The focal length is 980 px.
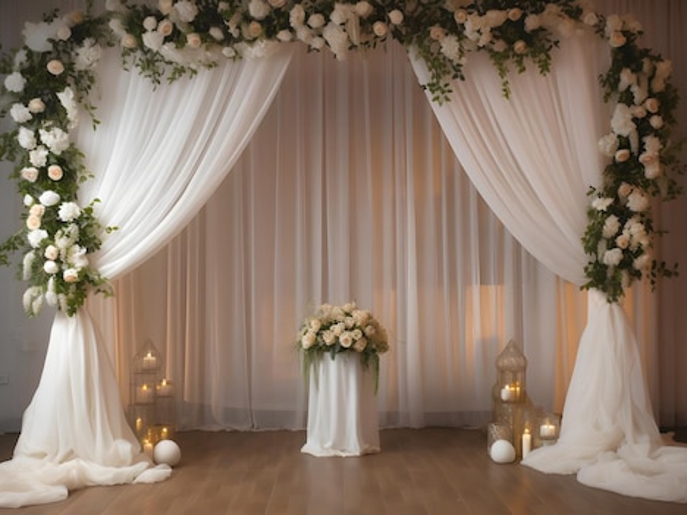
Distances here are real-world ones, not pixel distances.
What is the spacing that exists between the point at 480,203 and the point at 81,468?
345 cm

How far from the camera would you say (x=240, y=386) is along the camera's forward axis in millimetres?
7015

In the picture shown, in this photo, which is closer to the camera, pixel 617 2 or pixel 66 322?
pixel 66 322

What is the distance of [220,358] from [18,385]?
1.42 m

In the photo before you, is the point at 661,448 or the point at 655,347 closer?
the point at 661,448

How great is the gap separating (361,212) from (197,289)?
4.33 ft

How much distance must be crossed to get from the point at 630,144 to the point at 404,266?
197 cm

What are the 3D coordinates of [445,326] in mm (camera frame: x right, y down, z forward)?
(741, 501, 7114)

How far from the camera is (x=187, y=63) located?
564 centimetres

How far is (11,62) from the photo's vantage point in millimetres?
5680

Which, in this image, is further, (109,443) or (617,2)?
(617,2)

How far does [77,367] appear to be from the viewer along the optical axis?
18.2 feet

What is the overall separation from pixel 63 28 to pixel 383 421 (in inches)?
136

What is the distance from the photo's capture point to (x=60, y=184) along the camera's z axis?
560 cm

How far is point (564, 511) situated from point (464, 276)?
2.71 metres

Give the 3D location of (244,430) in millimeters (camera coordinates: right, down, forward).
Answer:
(-700, 1223, 6906)

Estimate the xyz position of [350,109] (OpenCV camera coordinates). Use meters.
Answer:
(0.05, -1.08, 7.14)

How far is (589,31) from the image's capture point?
19.2ft

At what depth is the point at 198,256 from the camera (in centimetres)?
708

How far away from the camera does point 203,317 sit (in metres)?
7.09

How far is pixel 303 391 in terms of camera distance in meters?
6.99
